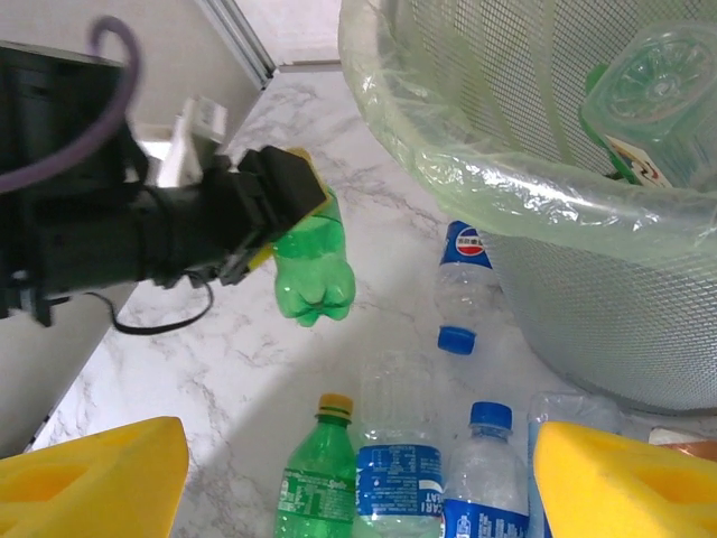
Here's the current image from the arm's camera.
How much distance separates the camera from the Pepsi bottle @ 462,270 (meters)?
The Pepsi bottle @ 462,270 is at a depth of 0.376 m.
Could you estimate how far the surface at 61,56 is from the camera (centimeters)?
The surface at 61,56 is at a depth of 19.2 cm.
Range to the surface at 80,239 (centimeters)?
In camera coordinates, the surface at 80,239 has a depth of 21.9 cm.
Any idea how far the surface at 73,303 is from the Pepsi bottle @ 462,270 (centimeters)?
Between the surface at 73,303 and the Pepsi bottle @ 462,270, the distance is 55.4 cm.
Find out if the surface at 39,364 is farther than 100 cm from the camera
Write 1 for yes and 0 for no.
0
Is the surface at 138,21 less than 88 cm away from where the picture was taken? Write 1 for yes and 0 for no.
1
